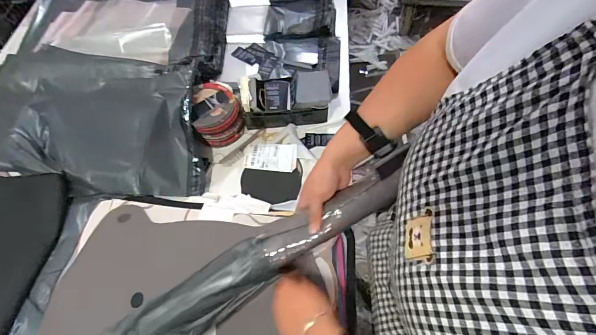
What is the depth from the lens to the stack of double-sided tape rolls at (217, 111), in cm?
90.0
